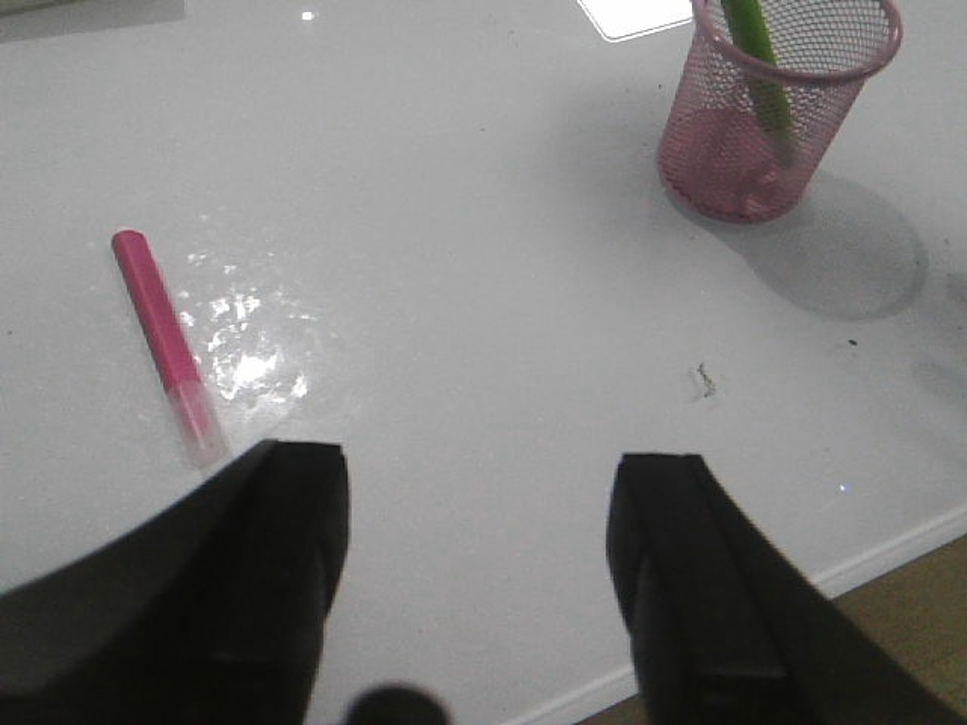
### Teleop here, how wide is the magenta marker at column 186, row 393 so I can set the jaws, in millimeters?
16 millimeters

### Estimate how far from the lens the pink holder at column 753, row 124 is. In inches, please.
13.1 inches

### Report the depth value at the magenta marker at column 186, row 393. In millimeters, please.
324 millimeters

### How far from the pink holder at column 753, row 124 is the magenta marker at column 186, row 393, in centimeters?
27.7 centimeters

